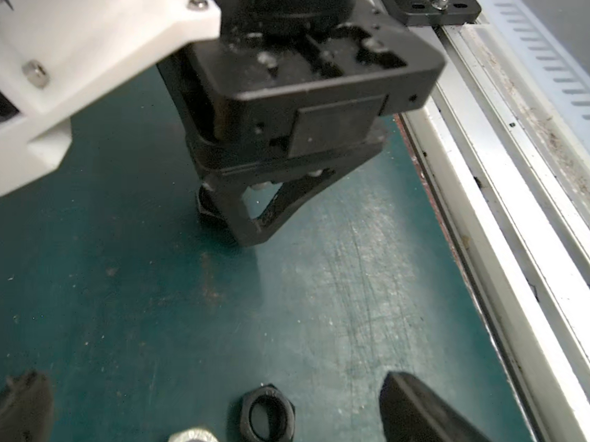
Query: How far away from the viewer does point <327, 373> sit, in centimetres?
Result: 16.5 centimetres from the camera.
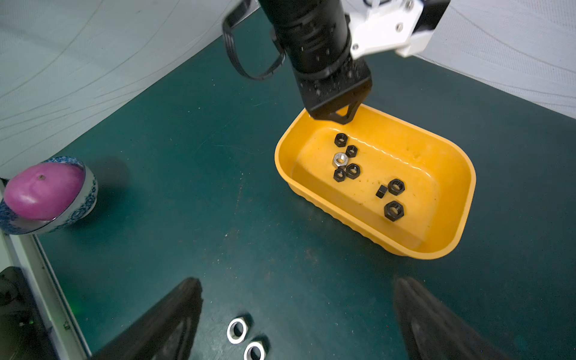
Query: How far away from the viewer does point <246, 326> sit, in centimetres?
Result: 25.0 centimetres from the camera.
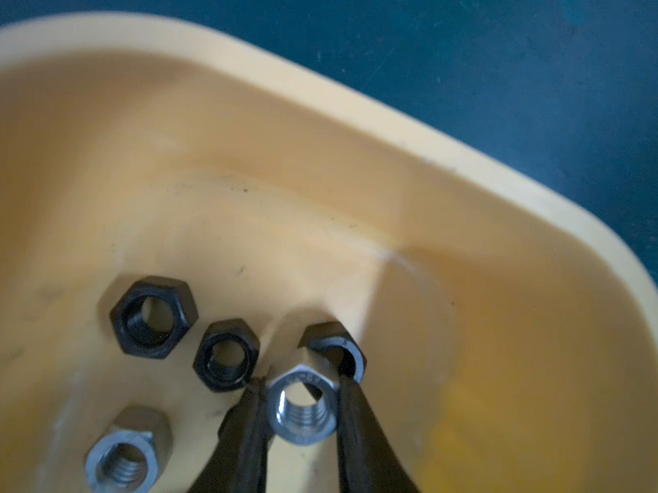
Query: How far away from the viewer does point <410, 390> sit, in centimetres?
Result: 12.1 centimetres from the camera.
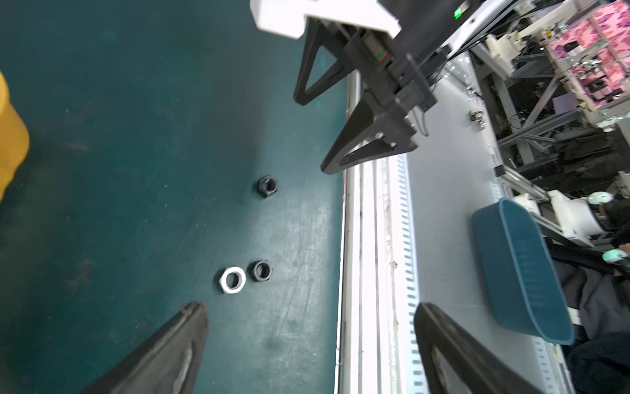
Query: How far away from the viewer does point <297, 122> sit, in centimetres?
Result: 35.0 centimetres from the camera.
